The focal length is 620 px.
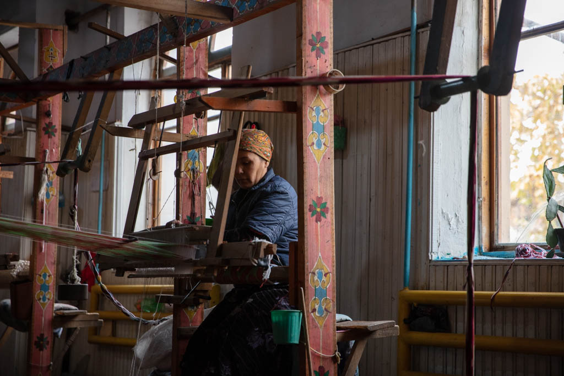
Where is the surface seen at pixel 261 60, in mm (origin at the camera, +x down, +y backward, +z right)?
(-1031, -4969, -162)

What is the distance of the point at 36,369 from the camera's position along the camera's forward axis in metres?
4.80

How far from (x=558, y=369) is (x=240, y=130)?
6.54 ft

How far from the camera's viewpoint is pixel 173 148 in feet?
10.4

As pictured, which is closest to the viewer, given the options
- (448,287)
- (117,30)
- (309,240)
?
(309,240)

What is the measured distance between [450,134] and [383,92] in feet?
1.77

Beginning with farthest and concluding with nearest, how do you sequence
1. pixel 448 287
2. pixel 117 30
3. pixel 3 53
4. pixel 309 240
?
1. pixel 117 30
2. pixel 3 53
3. pixel 448 287
4. pixel 309 240

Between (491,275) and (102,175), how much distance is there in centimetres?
456

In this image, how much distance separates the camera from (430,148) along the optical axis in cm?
372

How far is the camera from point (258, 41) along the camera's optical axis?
503 centimetres

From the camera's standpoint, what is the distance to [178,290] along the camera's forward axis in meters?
4.04

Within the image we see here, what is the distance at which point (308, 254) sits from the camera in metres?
2.53

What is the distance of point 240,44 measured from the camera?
5211mm

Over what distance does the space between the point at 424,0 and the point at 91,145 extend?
2316mm

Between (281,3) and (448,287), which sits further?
(448,287)

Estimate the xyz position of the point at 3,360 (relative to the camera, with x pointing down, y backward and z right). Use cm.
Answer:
(206, -732, -332)

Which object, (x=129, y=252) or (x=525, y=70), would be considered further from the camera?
(x=525, y=70)

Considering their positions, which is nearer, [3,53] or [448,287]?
[448,287]

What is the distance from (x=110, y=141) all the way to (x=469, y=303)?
572cm

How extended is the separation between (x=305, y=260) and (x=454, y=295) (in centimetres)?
129

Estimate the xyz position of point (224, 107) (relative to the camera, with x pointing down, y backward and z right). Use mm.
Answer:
(-331, -2518, -233)

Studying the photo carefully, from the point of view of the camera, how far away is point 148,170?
6160 millimetres

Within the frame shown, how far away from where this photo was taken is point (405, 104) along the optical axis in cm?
389
